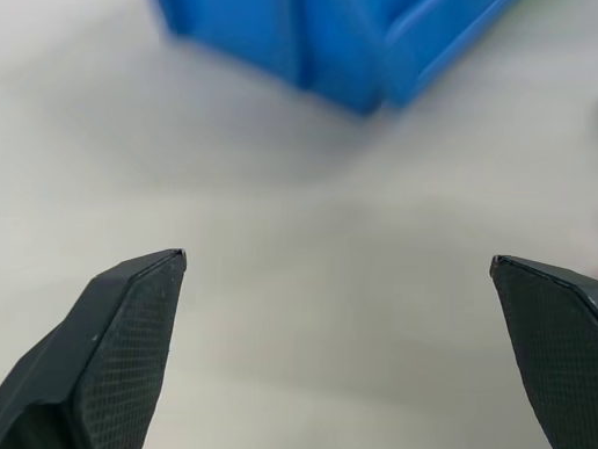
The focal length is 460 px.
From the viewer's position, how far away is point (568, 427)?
7.0 centimetres

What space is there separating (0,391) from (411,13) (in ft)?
0.57

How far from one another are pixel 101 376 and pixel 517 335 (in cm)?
7.5

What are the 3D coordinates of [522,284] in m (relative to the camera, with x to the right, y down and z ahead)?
(0.044, 0.012, 0.089)

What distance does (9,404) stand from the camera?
5.6cm

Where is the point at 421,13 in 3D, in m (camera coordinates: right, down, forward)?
(0.046, -0.080, 0.174)

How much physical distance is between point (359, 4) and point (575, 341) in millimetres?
132

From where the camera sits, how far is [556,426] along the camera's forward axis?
73mm

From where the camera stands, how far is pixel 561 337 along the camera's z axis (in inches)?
2.90

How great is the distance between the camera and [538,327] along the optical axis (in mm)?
81

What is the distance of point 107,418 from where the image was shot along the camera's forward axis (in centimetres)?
6.3

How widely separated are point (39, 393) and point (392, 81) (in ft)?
0.50

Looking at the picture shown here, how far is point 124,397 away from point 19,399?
1.5cm

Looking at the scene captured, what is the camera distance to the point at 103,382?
0.06 m

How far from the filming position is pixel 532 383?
0.265 ft

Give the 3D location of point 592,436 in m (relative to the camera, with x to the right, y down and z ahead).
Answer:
(0.044, 0.032, 0.065)

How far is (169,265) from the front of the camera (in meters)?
0.09
